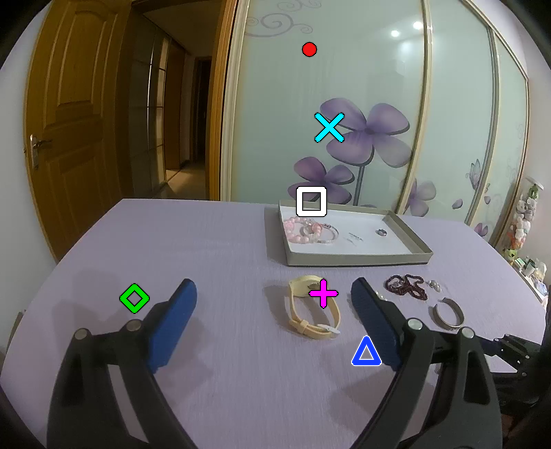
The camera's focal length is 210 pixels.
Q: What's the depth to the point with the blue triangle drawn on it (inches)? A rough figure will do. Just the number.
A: 8
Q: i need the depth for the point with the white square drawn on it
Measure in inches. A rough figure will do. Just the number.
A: 34
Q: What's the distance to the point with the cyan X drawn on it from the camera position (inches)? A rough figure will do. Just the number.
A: 28
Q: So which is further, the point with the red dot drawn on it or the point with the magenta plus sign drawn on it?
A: point with the red dot drawn on it
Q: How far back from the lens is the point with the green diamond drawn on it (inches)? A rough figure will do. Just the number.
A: 8
